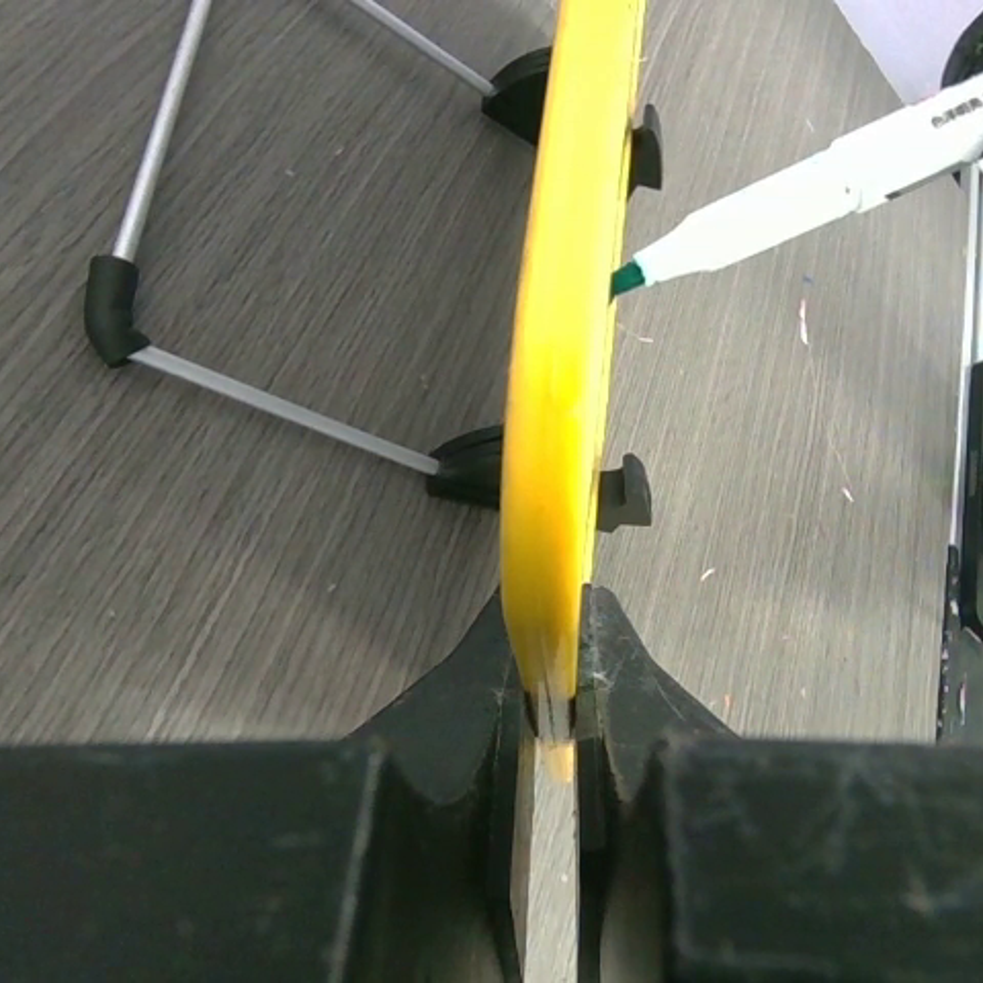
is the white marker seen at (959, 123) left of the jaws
Nope
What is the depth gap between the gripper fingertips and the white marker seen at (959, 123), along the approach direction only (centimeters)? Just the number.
2.2
